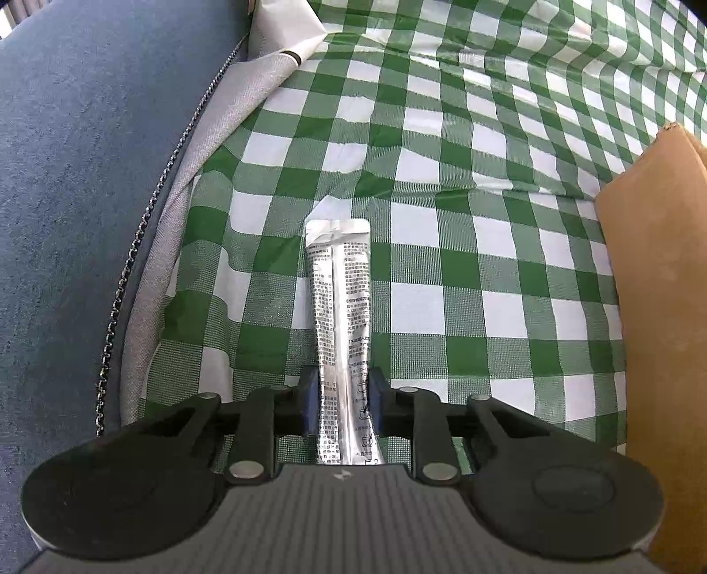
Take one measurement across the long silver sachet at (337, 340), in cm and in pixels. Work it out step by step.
Real size ≈ 2.5 cm
Endpoints: (317, 342), (370, 339)
Apparent size = √((370 - 317)² + (342 - 339)²) = 53 px
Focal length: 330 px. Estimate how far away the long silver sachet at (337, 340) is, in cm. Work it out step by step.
Distance = focal length · real size / apparent size = 330 · 2.5 / 53 = 15.6 cm
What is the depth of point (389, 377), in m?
0.177
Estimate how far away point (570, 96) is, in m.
0.294
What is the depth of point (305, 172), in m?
0.222
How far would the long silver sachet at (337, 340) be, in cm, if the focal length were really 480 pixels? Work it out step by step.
Distance = focal length · real size / apparent size = 480 · 2.5 / 53 = 22.6 cm
